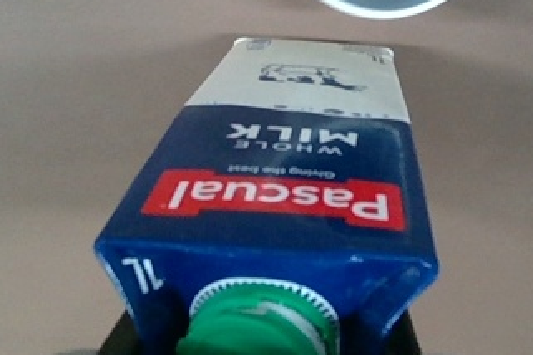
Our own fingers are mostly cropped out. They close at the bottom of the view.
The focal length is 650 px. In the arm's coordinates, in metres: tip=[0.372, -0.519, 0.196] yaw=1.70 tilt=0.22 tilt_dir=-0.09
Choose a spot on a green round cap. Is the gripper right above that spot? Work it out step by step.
Green round cap: at (259, 350)
Where the gripper would land: (270, 344)
Error right in the picture ≈ 0.004 m
Error up in the picture ≈ 0.032 m
Picture right, in the arm's axes = (cos(yaw), sin(yaw)) = (cos(1.70), sin(1.70)) = (-0.129, 0.992)
Picture up, in the arm's axes = (-sin(yaw), cos(yaw)) = (-0.992, -0.129)
Move = error right · picture right + error up · picture up = 0.004 · (-0.129, 0.992) + 0.032 · (-0.992, -0.129) = (-0.032, 0.000) m
Goal = tip + move = (0.372, -0.519) + (-0.032, 0.000) = (0.340, -0.519) m
Distance to move = √((-0.032)² + 0.000²) = 0.032 m
Lined up (within 0.02 m)? 0.032 ≥ 0.02, so no
